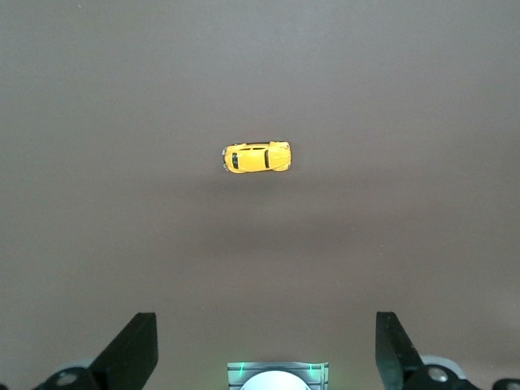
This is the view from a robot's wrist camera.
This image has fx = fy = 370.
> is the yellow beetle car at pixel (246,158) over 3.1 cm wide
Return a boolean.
True
